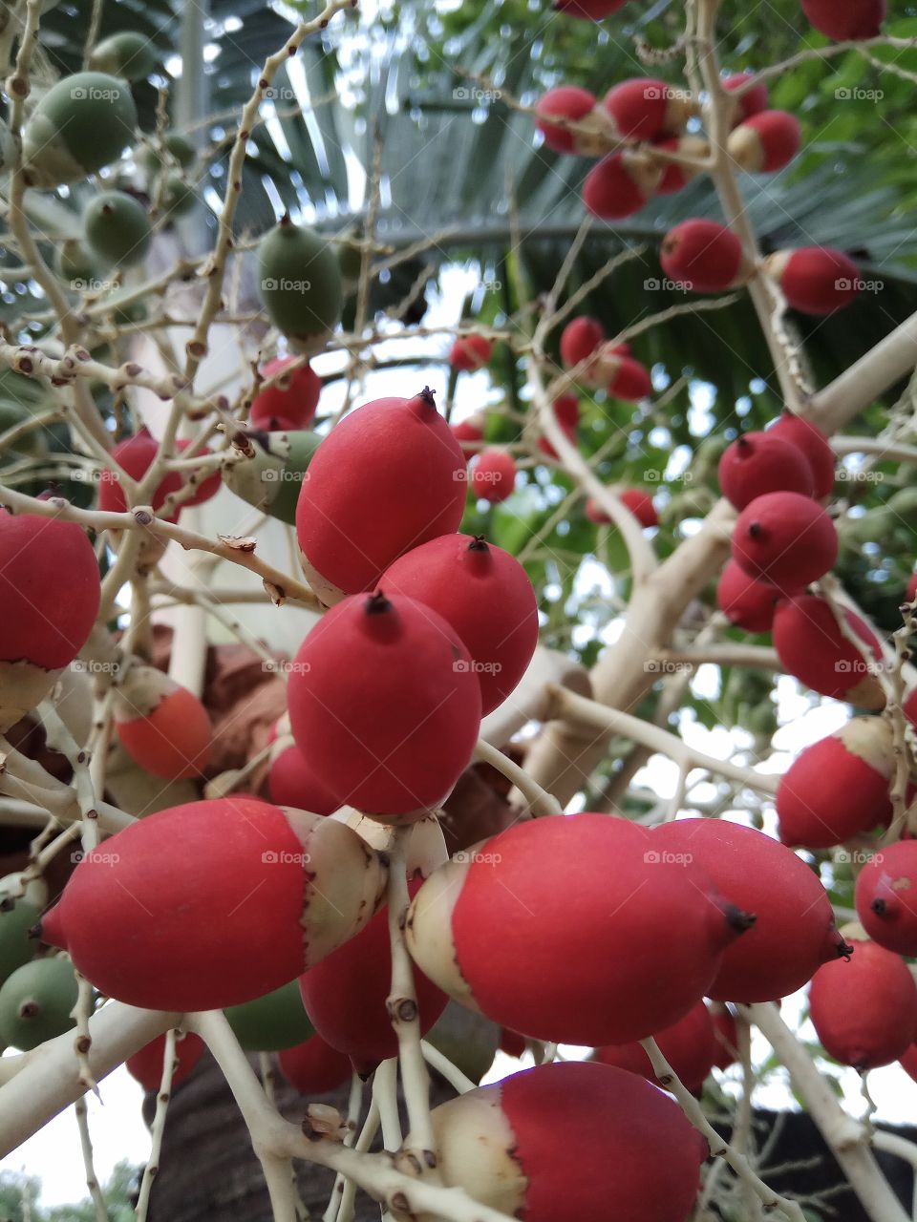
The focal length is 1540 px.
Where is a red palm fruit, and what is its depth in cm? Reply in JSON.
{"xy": [213, 904], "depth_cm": 20.3}
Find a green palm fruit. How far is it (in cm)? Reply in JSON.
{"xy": [300, 283], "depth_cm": 33.5}
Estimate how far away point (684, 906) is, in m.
0.20
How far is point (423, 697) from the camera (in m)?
0.21
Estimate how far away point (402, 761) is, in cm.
21.0
